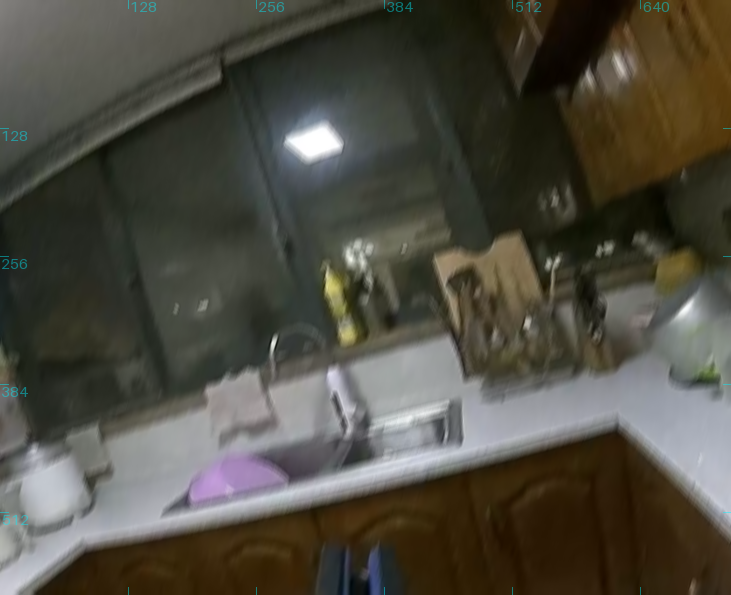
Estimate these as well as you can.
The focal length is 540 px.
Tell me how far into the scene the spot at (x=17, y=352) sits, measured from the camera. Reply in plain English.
Roughly 2.07 metres from the viewpoint.
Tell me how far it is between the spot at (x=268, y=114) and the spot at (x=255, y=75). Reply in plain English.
Around 0.18 metres.
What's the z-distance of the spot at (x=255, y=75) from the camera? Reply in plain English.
Looks like 1.93 metres.
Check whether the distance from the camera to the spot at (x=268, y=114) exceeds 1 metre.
Yes
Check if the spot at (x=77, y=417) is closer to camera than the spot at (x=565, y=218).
No
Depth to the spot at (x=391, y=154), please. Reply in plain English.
The depth is 1.85 metres.
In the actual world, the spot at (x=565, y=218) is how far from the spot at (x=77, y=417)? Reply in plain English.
approx 2.06 metres
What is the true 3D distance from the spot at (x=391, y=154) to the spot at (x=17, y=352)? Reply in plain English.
1.79 metres
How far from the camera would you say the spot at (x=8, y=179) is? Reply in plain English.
The camera is 2.04 metres from the spot at (x=8, y=179).
